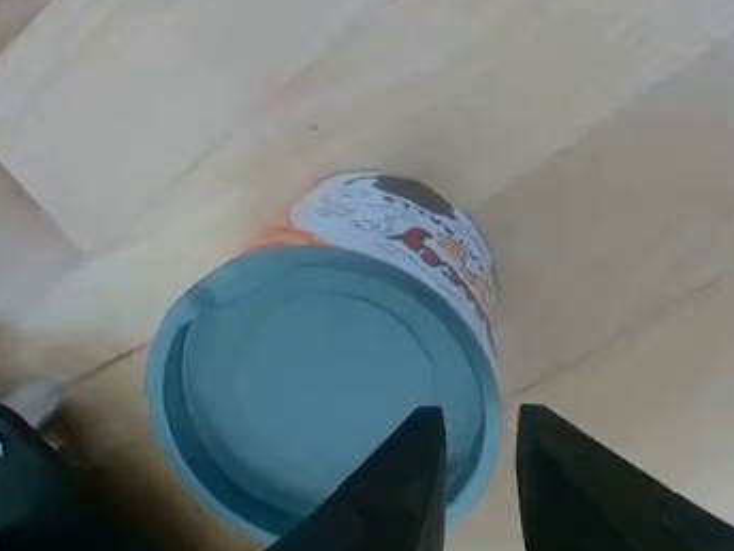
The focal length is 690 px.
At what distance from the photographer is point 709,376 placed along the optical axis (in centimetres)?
16.7

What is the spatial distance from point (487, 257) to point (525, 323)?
0.072 ft

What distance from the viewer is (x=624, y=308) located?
0.539ft

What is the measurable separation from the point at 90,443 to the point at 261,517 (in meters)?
0.093

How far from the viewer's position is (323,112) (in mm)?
160

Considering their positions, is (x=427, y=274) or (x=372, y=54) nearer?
(x=427, y=274)

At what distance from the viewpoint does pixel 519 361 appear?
0.569 feet

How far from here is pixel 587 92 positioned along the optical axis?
14.9cm

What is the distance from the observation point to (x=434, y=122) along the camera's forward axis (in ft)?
0.514

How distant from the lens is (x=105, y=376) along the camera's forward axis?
0.195 meters

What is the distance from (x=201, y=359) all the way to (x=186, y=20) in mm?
78

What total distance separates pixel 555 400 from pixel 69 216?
0.436 ft

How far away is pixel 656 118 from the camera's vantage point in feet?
0.488

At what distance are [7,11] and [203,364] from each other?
98 millimetres

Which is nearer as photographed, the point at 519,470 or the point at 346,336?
the point at 519,470

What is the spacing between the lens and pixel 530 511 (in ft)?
0.296

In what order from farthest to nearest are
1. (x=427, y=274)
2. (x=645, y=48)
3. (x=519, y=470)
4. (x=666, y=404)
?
(x=666, y=404) > (x=645, y=48) > (x=427, y=274) > (x=519, y=470)

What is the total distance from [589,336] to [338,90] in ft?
0.276

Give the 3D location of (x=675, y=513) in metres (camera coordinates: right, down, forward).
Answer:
(0.031, 0.024, 0.067)

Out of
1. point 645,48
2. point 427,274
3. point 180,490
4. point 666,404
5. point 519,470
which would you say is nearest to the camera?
point 519,470

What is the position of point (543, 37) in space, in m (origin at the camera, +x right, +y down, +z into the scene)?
(0.038, -0.050, 0.147)

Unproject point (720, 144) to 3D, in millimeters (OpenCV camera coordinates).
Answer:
(78, -29, 148)
